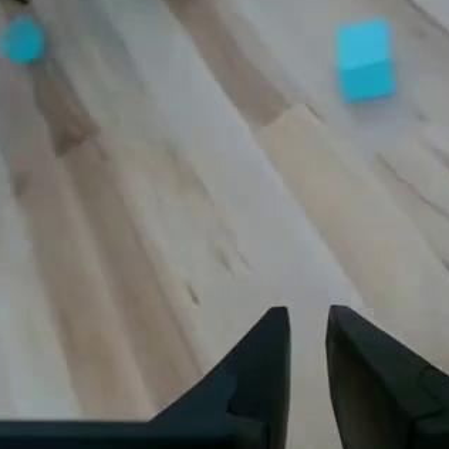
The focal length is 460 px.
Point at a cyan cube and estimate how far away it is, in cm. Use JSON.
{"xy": [363, 39], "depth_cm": 25.9}
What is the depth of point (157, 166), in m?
0.312
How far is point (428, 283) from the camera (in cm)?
23.4
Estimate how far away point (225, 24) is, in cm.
33.4
